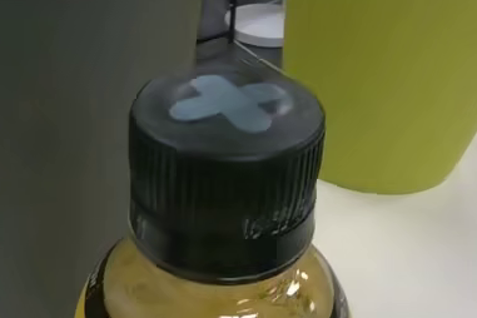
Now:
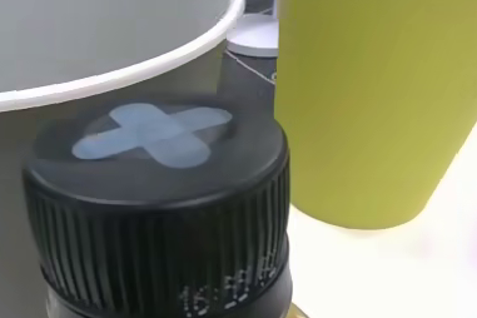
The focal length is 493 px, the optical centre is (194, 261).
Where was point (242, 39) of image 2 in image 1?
[250, 29]
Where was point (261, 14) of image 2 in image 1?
[269, 4]
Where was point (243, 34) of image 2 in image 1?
[251, 24]
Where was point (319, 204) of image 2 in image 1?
[329, 168]
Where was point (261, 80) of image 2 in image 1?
[269, 67]
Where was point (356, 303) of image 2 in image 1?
[370, 275]
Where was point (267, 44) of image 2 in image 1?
[274, 34]
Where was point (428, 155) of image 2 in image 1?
[455, 107]
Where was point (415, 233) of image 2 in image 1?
[436, 202]
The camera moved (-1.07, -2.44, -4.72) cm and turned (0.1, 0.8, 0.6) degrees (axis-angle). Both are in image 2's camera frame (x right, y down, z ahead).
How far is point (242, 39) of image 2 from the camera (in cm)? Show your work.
Same point in image 1: (250, 29)
Lens distortion: small
Without the rotation = (250, 29) rotated by (-0.1, -0.8, -0.6) degrees = (241, 30)
Parallax in y = 30 - 39 = -9 px, too small to triangulate
Depth ≈ 240.0 cm
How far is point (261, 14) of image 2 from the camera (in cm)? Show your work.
Same point in image 1: (269, 4)
Lens distortion: small
Without the rotation = (269, 4) rotated by (-0.1, -0.8, -0.6) degrees = (259, 5)
Parallax in y = 5 - 14 = -9 px, too small to triangulate
Depth ≈ 262.5 cm
